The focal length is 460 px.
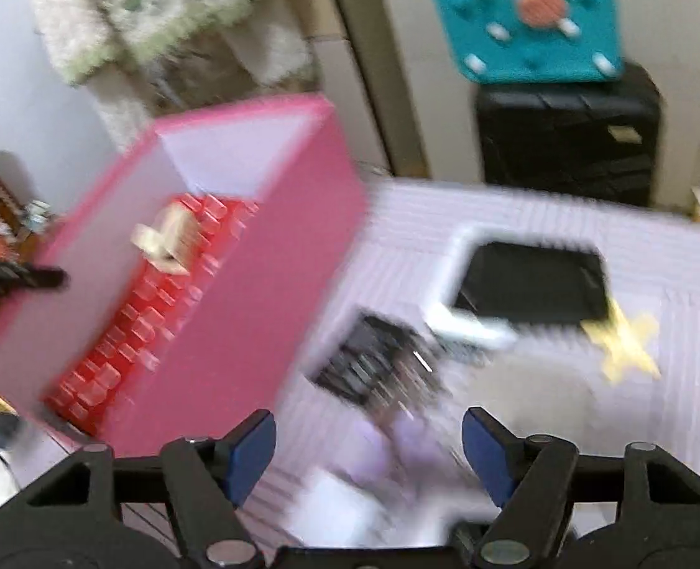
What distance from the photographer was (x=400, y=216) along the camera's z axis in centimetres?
39.3

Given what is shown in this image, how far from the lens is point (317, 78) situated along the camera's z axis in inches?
50.84

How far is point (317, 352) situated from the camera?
32.5 cm

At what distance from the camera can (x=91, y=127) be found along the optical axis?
1.378 metres

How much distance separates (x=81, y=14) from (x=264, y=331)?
84.3 cm

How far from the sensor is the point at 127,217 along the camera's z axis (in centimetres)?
40.8

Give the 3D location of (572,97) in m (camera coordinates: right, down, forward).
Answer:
(0.382, -0.332, 0.693)

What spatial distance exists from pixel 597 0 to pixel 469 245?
58.0cm

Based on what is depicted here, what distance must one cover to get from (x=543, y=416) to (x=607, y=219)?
0.194m

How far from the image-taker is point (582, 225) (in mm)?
333

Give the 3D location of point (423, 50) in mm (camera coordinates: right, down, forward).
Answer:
(162, -538, 955)

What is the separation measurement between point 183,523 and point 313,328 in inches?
11.00

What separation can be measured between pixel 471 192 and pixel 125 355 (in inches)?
12.94

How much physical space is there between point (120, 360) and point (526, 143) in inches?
29.54

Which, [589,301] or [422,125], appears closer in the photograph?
[589,301]

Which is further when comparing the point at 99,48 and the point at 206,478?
the point at 99,48

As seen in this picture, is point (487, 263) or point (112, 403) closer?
point (487, 263)

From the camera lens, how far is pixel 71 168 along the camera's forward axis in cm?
135.1

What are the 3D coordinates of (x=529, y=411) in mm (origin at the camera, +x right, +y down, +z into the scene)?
(95, 67, 226)

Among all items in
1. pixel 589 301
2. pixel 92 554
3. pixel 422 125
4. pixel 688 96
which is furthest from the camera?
pixel 422 125

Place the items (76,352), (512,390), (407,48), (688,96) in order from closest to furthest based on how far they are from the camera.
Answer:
(512,390)
(76,352)
(688,96)
(407,48)

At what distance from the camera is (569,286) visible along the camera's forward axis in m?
0.275

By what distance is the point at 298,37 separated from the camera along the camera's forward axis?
1.154 metres
